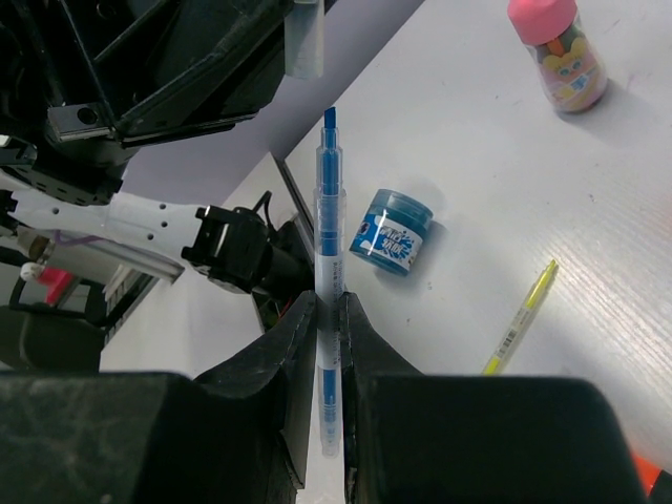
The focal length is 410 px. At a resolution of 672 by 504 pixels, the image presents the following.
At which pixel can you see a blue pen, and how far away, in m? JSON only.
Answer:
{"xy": [329, 210], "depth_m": 0.128}

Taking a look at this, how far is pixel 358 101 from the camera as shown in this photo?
624mm

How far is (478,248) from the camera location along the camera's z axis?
1.273ft

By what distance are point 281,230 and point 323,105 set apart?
9.95 inches

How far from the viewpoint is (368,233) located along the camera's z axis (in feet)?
1.320

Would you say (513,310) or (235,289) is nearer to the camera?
(513,310)

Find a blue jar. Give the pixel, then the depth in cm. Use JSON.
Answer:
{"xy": [397, 231], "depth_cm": 39.5}

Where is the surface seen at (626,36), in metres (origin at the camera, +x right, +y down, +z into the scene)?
(0.256, -0.194, 0.371)

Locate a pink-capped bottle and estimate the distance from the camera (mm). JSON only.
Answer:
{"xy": [557, 53], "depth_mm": 321}

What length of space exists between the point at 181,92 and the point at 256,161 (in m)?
0.637

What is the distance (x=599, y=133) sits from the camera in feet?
1.158

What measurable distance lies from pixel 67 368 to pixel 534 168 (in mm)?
1797

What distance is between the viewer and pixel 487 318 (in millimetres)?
354

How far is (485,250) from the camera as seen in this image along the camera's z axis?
1.253ft

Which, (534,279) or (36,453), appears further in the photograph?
(534,279)

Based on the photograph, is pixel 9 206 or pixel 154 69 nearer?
pixel 154 69

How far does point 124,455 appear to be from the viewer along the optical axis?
3.1cm

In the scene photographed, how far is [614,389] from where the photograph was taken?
0.903 feet

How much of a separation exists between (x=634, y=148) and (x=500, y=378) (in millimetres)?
377

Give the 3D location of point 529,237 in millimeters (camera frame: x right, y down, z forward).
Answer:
(161, -10, 358)
